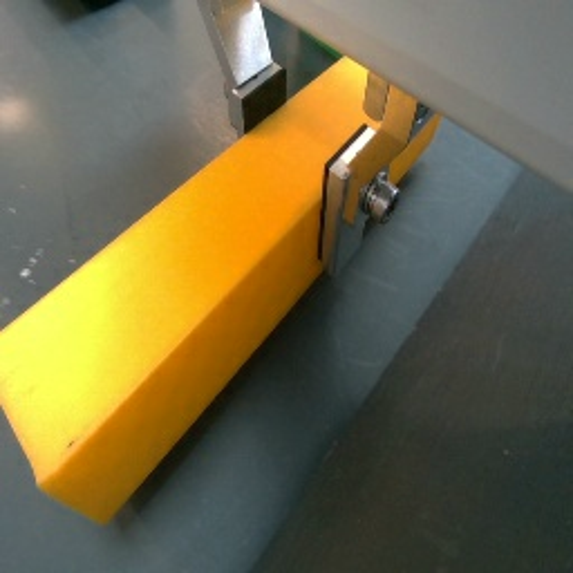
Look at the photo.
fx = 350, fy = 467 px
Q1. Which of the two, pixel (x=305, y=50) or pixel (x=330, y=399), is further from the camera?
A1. pixel (x=305, y=50)

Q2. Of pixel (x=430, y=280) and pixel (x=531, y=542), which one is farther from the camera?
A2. pixel (x=430, y=280)

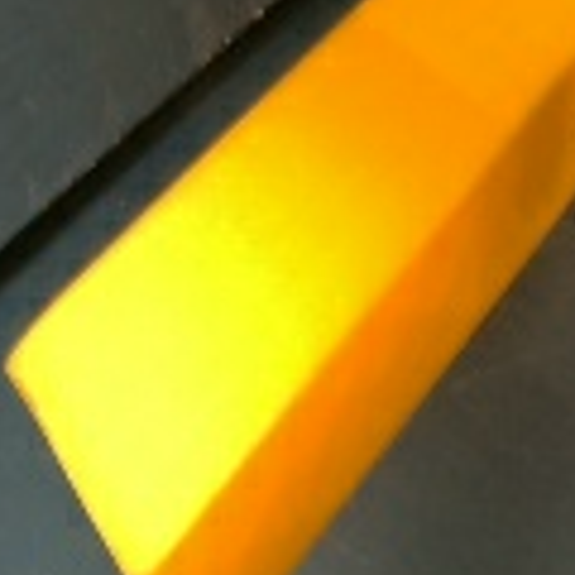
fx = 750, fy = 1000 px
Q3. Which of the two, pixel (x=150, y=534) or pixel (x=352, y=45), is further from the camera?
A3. pixel (x=352, y=45)

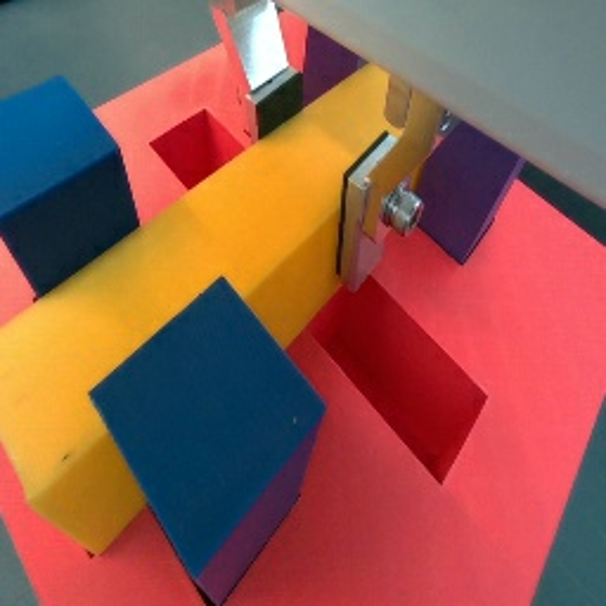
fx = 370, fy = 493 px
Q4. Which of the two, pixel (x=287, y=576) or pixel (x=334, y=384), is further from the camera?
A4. pixel (x=334, y=384)

